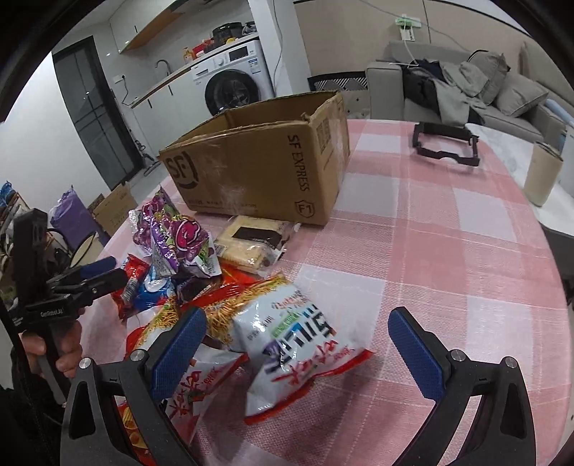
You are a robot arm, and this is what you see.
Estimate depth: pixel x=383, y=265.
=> About 189 mm from the camera.
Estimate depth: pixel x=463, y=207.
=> About 210 mm from the camera.
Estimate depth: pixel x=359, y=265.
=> About 195 mm from the camera.
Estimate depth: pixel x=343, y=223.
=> About 234 mm from the camera.
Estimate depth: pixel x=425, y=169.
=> About 272 mm from the camera.
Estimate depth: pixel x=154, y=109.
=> About 1716 mm from the camera.
